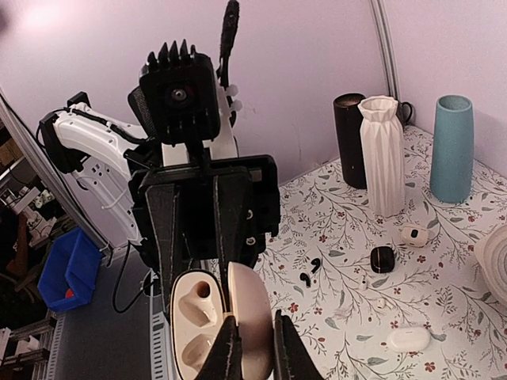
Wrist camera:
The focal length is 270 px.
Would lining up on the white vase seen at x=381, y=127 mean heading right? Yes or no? Yes
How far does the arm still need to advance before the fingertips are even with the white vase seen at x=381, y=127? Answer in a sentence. The fingertips would come level with the white vase seen at x=381, y=127 after a forward move of 0.349 metres.
